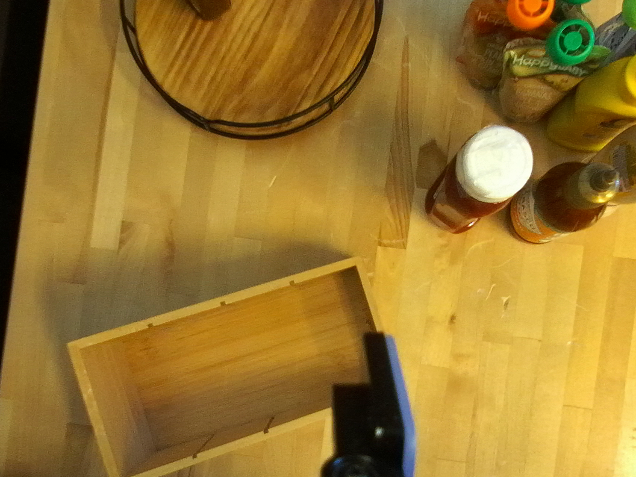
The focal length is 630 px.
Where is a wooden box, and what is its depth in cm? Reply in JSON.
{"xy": [220, 302], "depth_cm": 53.3}
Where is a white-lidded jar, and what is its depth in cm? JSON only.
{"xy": [496, 164], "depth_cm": 46.4}
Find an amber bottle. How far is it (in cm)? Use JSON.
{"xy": [568, 202], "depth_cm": 48.4}
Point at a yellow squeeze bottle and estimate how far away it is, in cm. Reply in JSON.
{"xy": [623, 97], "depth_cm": 48.7}
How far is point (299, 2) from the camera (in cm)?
59.6
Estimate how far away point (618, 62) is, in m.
0.48
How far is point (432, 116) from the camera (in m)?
0.61
